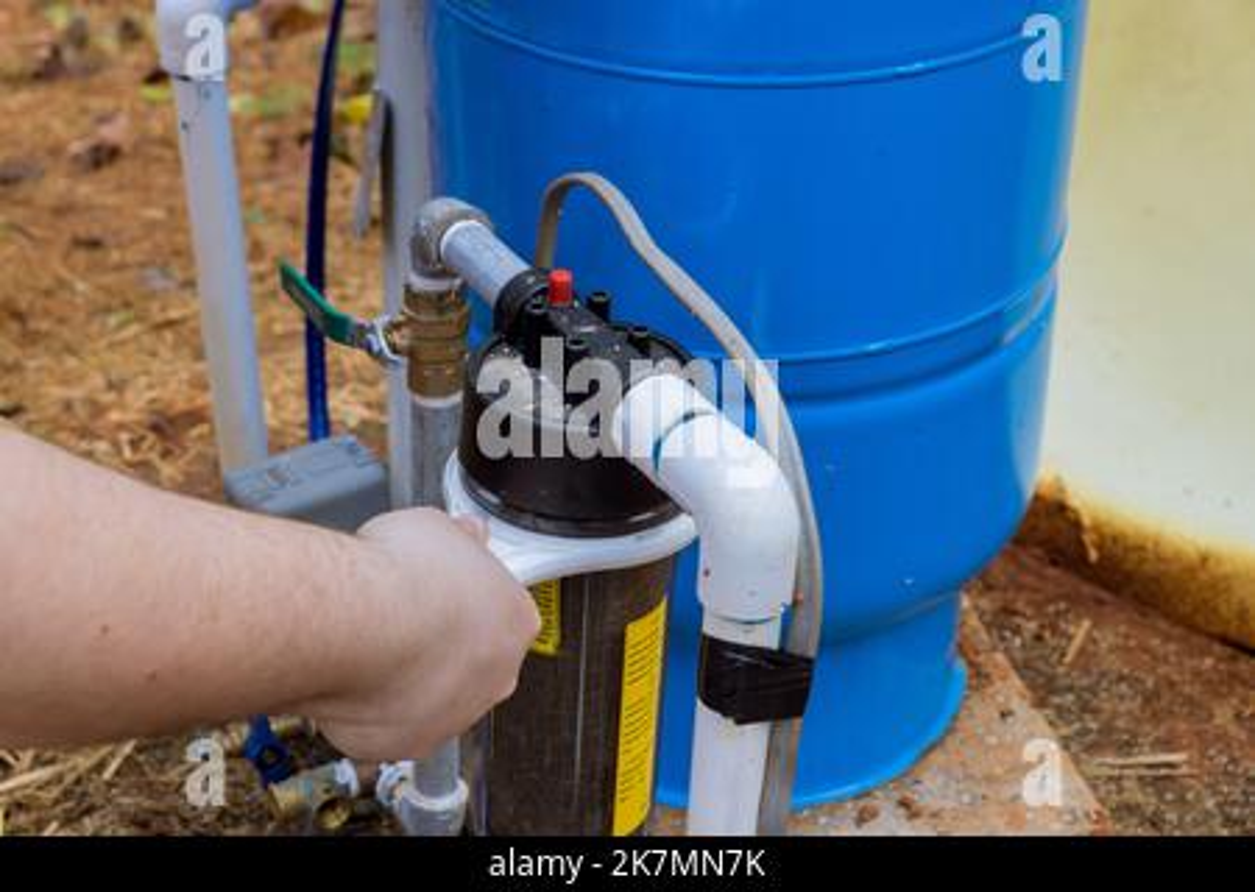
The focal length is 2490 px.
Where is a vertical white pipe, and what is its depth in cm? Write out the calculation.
Pixel: (221, 268)
Endpoints: (199, 82), (244, 464)
Size in pixels = √((244 − 199)² + (464 − 82)²) = 385 px
Actual size ≈ 24.4 cm
Distance from the camera = focal length × actual size / size in pixels = 2490 × 24.4 / 385 = 157.8 cm
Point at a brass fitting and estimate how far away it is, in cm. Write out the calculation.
Pixel: (433, 338)
Endpoints: (433, 282), (433, 397)
Size in pixels = 397 − 282 = 115 px
Actual size ≈ 5.8 cm
Distance from the camera = focal length × actual size / size in pixels = 2490 × 5.8 / 115 = 125.6 cm
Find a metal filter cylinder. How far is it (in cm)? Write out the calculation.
Pixel: (581, 617)
Endpoints: (536, 271), (587, 834)
Size in pixels = √((587 − 536)² + (834 − 271)²) = 565 px
Actual size ≈ 28.5 cm
Distance from the camera = focal length × actual size / size in pixels = 2490 × 28.5 / 565 = 125.6 cm
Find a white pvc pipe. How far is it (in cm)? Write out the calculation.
Pixel: (723, 567)
Endpoints: (684, 383), (751, 829)
Size in pixels = √((751 − 684)² + (829 − 383)²) = 451 px
Actual size ≈ 18.9 cm
Distance from the camera = focal length × actual size / size in pixels = 2490 × 18.9 / 451 = 104.3 cm
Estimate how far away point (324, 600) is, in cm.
100.0
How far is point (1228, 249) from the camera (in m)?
1.82
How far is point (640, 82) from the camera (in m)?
1.29
